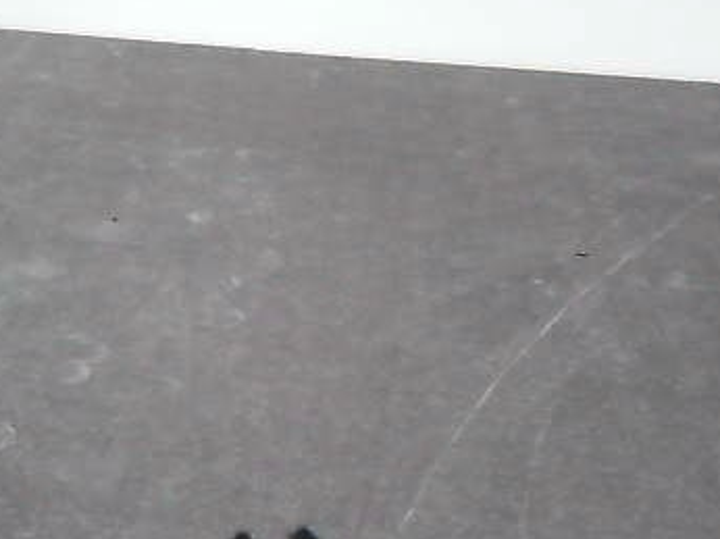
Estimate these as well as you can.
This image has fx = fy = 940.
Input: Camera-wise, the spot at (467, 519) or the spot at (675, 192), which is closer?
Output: That's the spot at (467, 519).
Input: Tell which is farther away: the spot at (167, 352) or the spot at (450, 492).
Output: The spot at (167, 352) is farther.
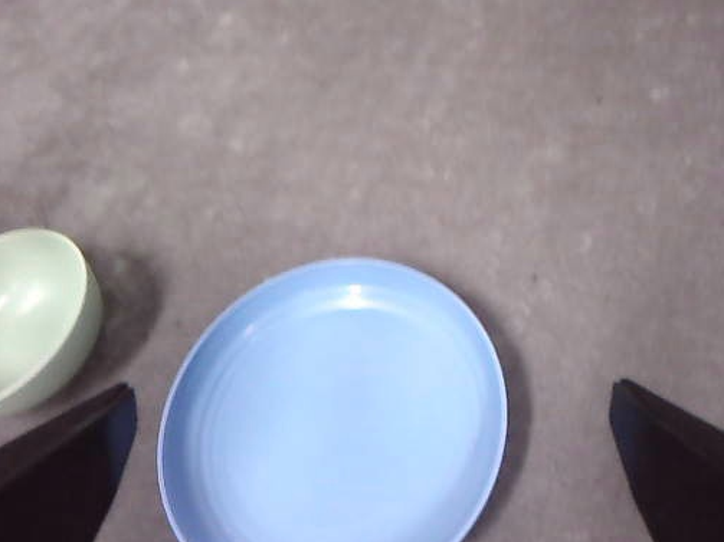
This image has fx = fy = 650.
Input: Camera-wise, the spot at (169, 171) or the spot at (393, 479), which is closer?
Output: That's the spot at (393, 479).
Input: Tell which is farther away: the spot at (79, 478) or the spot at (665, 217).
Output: The spot at (665, 217) is farther.
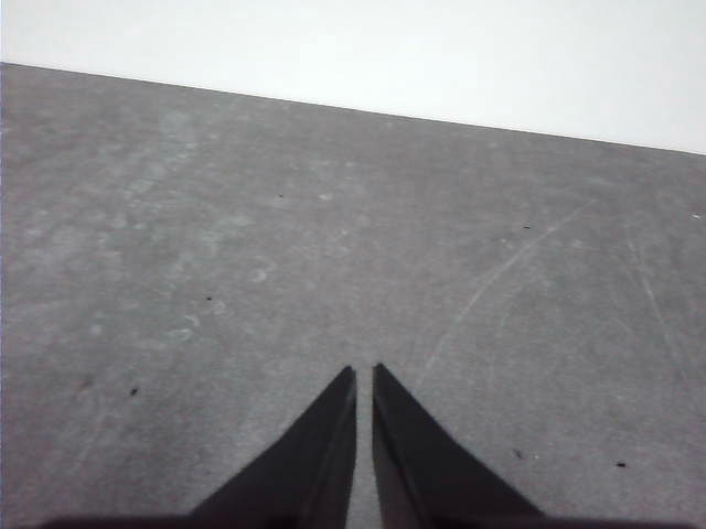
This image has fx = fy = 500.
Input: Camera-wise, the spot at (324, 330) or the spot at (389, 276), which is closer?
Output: That's the spot at (324, 330).
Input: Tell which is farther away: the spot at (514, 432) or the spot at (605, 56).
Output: The spot at (605, 56) is farther.
